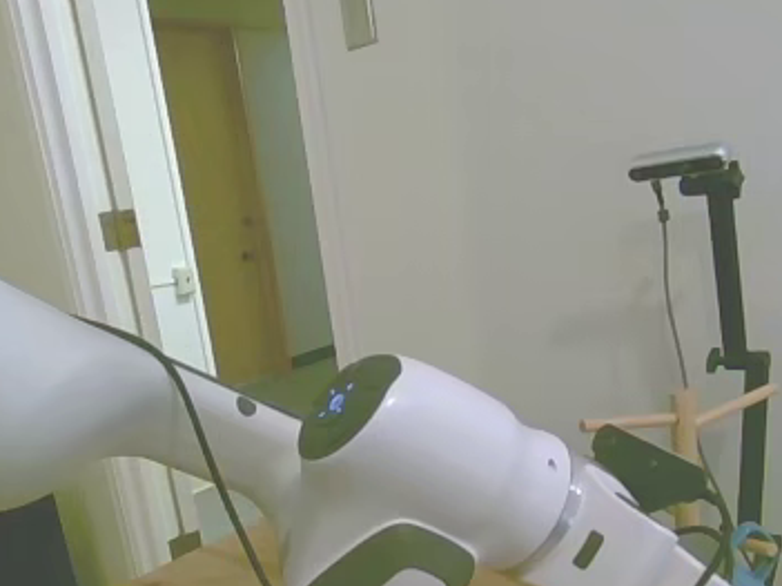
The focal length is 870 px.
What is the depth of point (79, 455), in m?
0.42
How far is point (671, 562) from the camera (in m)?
0.46
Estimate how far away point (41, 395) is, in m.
0.38
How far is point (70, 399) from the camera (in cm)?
39.5
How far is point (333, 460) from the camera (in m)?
0.44
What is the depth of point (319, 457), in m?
0.45
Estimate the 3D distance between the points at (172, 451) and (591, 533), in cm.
24.6
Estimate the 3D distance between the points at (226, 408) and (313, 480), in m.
0.11
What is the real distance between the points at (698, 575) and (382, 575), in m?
0.17
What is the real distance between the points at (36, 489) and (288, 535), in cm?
15.3
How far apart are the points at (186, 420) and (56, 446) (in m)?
0.12
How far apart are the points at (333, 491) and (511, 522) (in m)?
0.10
